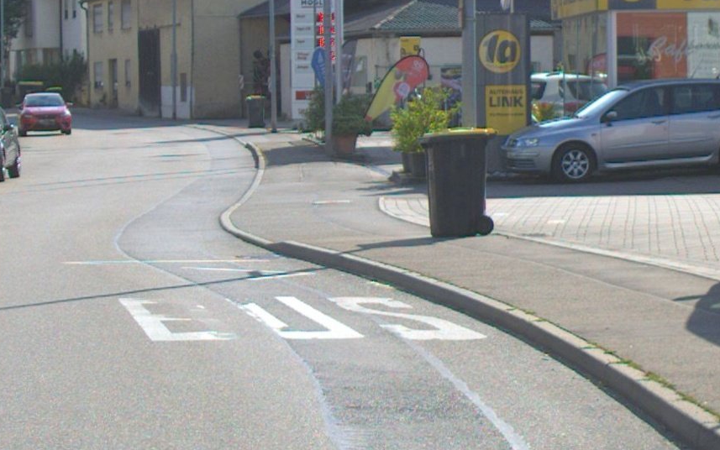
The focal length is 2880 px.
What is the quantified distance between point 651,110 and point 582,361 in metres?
26.8

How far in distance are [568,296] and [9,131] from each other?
3060 centimetres

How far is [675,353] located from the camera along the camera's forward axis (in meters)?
16.6

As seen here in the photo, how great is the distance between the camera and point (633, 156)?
43753 mm

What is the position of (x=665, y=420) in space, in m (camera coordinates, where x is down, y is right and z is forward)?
(0.96, 1.52, 14.36)

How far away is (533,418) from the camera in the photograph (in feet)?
47.2

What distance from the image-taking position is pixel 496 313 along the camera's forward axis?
21034 mm

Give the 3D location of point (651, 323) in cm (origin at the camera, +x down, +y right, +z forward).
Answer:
(62, 186, 1841)

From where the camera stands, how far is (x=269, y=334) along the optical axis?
19.0 meters

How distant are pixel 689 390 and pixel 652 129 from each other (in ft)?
96.5

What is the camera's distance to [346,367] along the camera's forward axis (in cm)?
1694

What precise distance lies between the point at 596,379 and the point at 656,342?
1.03 metres

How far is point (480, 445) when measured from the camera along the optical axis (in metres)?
13.1

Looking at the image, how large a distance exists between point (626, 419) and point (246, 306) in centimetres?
720

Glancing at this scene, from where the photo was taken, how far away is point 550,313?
19491mm

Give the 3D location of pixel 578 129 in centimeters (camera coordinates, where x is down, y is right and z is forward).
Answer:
(-144, 331, 4368)

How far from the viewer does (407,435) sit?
13.6 m
